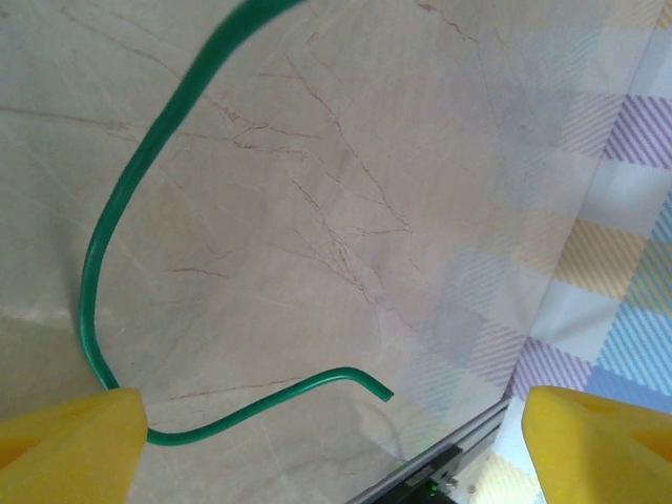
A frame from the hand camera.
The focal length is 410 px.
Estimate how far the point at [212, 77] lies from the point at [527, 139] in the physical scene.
23.7 cm
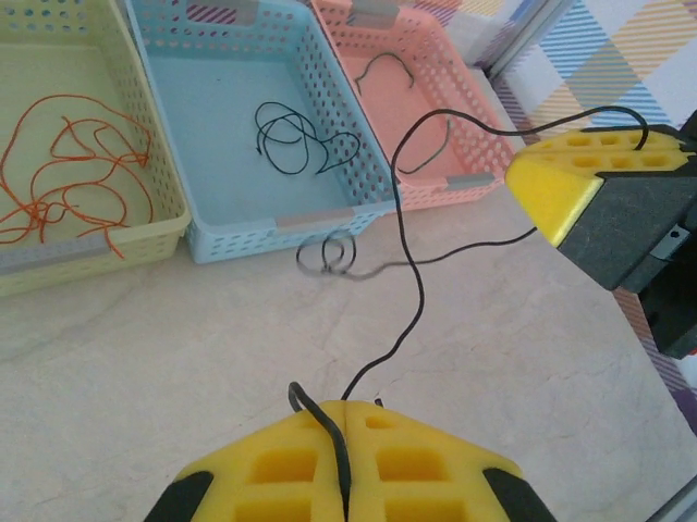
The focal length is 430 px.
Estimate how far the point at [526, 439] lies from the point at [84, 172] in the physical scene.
53.0 cm
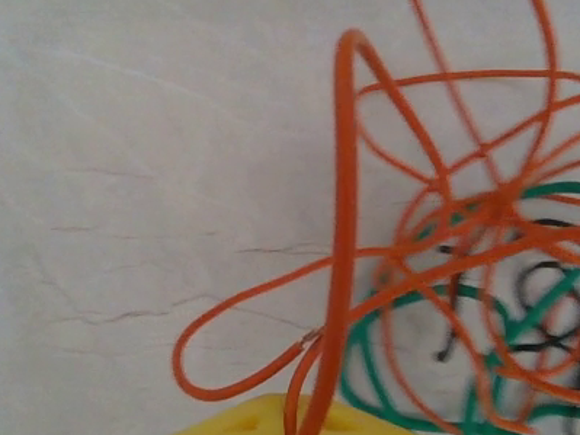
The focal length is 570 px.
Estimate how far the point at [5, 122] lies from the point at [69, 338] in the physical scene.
6.4 cm
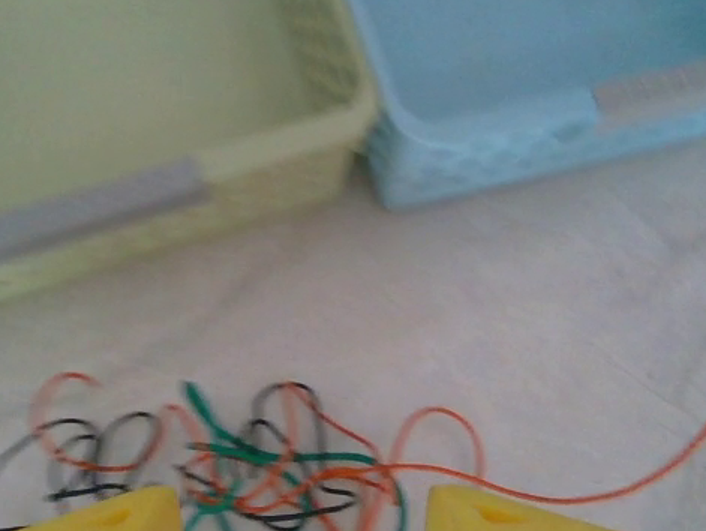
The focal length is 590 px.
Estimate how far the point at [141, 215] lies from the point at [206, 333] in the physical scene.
7.9 cm
